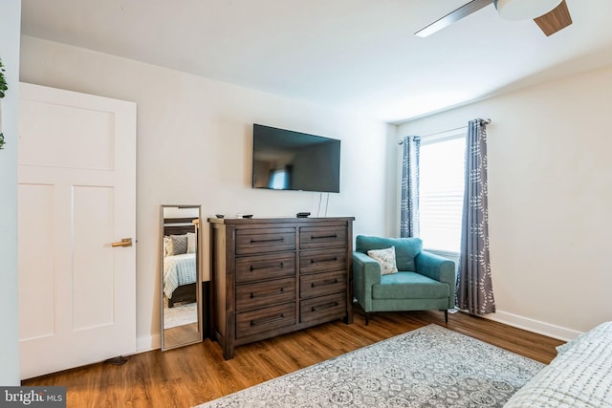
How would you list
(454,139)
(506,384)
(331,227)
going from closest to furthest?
(506,384), (331,227), (454,139)

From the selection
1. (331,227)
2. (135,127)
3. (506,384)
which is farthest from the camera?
(331,227)

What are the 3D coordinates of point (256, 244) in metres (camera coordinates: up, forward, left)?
(-0.36, 2.49, 0.44)

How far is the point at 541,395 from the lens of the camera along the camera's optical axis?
96cm

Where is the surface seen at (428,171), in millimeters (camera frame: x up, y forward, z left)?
(451, 3836, -1705)

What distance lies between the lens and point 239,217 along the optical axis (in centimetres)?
265

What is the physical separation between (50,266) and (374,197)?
3551mm

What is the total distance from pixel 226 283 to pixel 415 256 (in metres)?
2.35

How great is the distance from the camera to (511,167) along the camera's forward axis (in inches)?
119

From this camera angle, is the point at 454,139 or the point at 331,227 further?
the point at 454,139

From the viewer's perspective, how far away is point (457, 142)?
3.53m

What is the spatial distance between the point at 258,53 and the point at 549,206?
3.13m

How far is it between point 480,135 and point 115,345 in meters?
4.14

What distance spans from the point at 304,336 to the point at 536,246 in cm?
254

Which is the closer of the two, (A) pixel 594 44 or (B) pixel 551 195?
(A) pixel 594 44

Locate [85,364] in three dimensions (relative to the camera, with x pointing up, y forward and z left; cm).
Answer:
(-124, 213, 170)

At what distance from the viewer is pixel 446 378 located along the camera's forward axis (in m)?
2.02

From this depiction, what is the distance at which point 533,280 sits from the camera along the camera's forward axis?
2.85 metres

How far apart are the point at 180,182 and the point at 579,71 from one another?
12.6ft

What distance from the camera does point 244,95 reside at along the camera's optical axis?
294 cm

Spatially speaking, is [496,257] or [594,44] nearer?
[594,44]

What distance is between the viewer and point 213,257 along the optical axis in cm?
267

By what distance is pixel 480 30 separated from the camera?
1936 millimetres
